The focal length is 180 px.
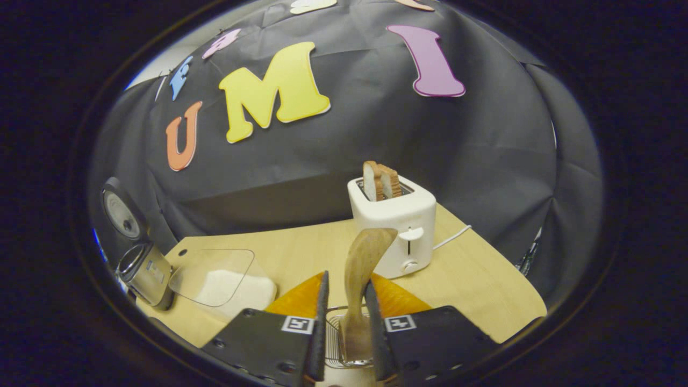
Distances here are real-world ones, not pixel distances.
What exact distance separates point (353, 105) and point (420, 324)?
464 mm

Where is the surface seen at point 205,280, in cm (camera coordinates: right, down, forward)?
(-37.8, 22.5, 34.3)

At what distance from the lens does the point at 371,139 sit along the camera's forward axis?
40.8 centimetres

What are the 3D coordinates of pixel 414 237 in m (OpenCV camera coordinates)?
(0.113, 0.047, 0.251)

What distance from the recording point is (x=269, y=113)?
0.40 m

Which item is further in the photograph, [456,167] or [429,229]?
[456,167]

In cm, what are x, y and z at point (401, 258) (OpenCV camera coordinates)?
(10.5, 9.5, 28.1)

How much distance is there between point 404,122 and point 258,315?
48.2 centimetres

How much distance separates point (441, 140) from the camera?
39.7cm

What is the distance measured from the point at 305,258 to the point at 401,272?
220mm

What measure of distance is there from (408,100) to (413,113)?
41 mm

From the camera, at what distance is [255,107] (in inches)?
15.26

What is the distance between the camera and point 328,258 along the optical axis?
0.38 m

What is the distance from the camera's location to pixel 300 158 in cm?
44.9

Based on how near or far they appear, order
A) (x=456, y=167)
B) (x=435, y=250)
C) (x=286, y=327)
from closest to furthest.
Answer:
(x=286, y=327)
(x=435, y=250)
(x=456, y=167)

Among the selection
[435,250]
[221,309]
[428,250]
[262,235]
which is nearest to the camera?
[221,309]

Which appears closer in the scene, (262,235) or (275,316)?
(275,316)

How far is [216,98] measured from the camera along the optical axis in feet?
1.27

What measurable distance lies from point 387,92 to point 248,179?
0.48 meters

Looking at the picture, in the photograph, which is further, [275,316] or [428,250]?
[428,250]

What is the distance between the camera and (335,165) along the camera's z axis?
1.481ft

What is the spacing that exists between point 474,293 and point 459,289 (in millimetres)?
32

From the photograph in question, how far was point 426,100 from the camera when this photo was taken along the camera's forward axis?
1.082 ft
